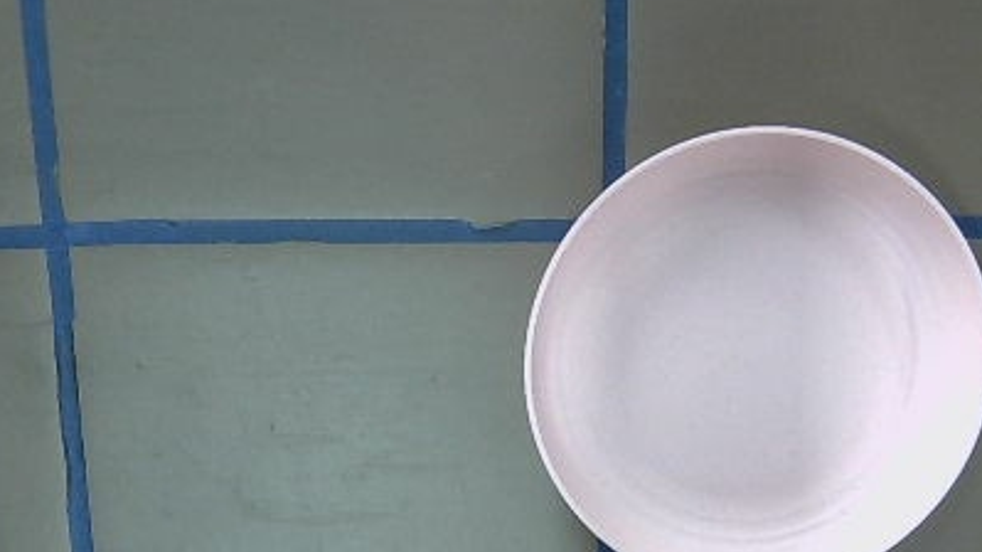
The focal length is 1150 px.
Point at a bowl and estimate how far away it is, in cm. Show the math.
Position in the image: (759, 331)
Edge pixels: (590, 529), (926, 193)
Span in the image = sqrt((926 - 590)^2 + (529 - 193)^2) = 475 px
True span ≈ 19.5 cm
Depth = focal length * true span / span in the image = 1150 * 19.5 / 475 = 47.2 cm
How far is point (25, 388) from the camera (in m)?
0.508
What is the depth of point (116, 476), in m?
0.517
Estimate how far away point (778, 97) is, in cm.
48.4
